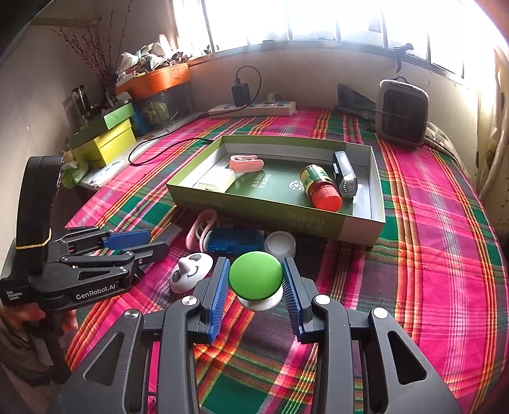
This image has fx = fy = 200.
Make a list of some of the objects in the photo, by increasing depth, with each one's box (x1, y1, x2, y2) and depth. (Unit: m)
1. white mask figurine: [170, 253, 213, 294]; 0.150 m
2. white round container: [264, 231, 296, 262]; 0.163 m
3. red-capped bottle: [300, 164, 342, 212]; 0.189 m
4. pink clip: [185, 209, 218, 253]; 0.189 m
5. black and silver device: [333, 151, 358, 198]; 0.196 m
6. green cardboard box lid: [167, 135, 385, 246]; 0.232 m
7. white eraser block: [198, 168, 235, 193]; 0.237 m
8. pink clip: [229, 155, 264, 173]; 0.252 m
9. yellow box: [72, 119, 136, 168]; 0.415 m
10. white power strip: [208, 101, 296, 118]; 0.453 m

